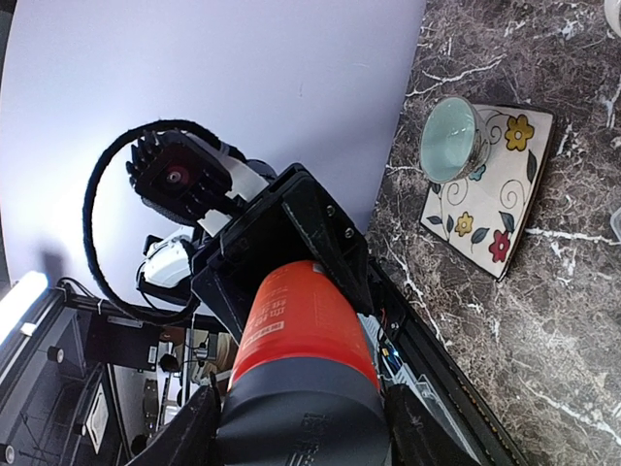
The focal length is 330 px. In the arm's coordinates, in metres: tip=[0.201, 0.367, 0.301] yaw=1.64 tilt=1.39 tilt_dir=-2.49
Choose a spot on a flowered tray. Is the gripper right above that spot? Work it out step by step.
Flowered tray: at (477, 213)
Where the gripper would land: (302, 402)
Gap right in the picture ≈ -0.147 m (measured in the arm's xy plane; from this camera angle, the point appears right of the landing spot)
Gap up in the picture ≈ 0.222 m
Picture right, in the arm's axes = (cos(yaw), sin(yaw)) = (cos(1.64), sin(1.64)) = (-0.069, 0.998)
Picture up, in the arm's axes = (-sin(yaw), cos(yaw)) = (-0.998, -0.069)
Move = gap right × picture right + gap up × picture up = -0.147 × (-0.069, 0.998) + 0.222 × (-0.998, -0.069) = (-0.211, -0.162) m
Goal = tip + move = (0.201, 0.367) + (-0.211, -0.162) = (-0.010, 0.205) m
Distance to move = √((-0.211)² + (-0.162)²) = 0.266 m
Lined up (within 0.02 m)? 0.266 ≥ 0.02, so no
